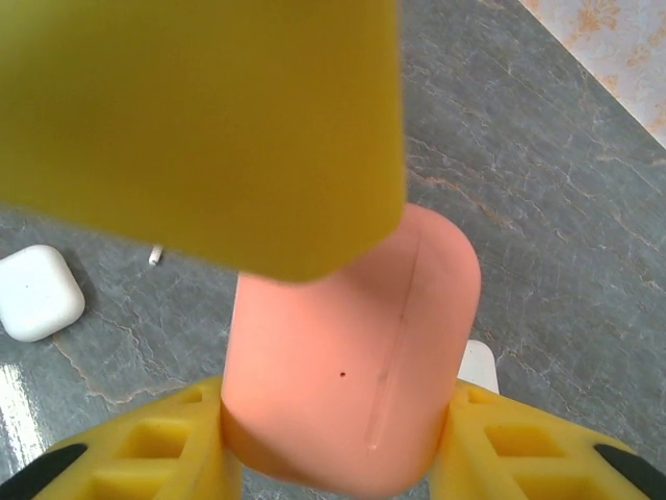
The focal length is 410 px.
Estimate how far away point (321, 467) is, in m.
0.07
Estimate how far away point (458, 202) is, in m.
0.36
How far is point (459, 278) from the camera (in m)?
0.07
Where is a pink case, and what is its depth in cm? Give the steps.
Pixel: (340, 370)
Endpoints: (235, 315), (457, 368)
Apparent size = sqrt((457 - 235)^2 + (368 - 315)^2) = 228 px
Real size: about 4.1 cm
Depth = focal length * real size / apparent size = 410 * 4.1 / 228 = 7.4 cm
